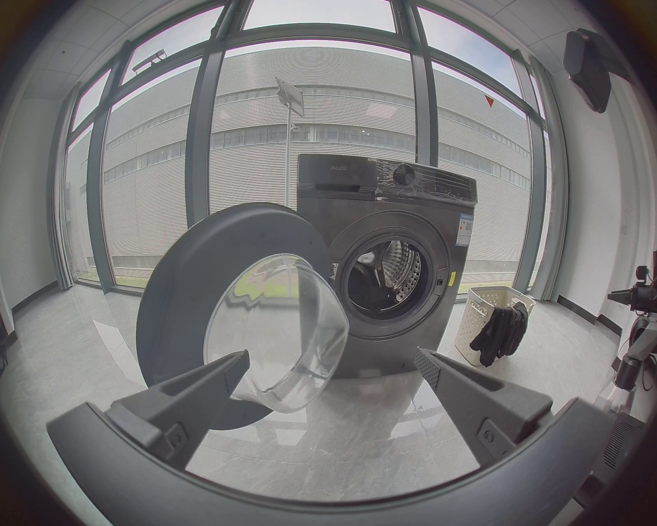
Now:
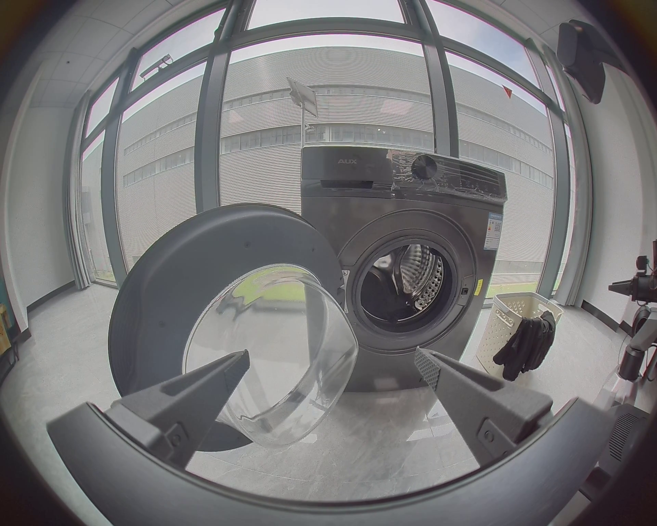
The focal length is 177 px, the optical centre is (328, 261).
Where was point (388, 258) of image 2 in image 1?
[371, 254]
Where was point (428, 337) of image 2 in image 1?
[408, 324]
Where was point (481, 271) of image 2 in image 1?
[454, 265]
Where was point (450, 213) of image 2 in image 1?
[425, 214]
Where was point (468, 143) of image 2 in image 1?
[450, 147]
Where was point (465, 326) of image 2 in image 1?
[442, 314]
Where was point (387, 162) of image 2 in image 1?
[372, 170]
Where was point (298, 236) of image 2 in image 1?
[300, 231]
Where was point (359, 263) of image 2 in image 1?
[346, 257]
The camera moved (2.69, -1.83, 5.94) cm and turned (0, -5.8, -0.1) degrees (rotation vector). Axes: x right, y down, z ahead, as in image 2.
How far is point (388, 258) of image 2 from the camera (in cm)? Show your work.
Match in image 1: (371, 254)
Lens distortion: small
Without the rotation = (371, 254) rotated by (0, 5.8, 0.1) degrees = (391, 254)
Disparity in y = 254 - 258 = -4 px, too small to triangulate
Depth ≈ 54.3 cm
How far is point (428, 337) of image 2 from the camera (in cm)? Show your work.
Match in image 1: (408, 324)
Lens distortion: too large to triangulate
Depth ≈ 52.7 cm
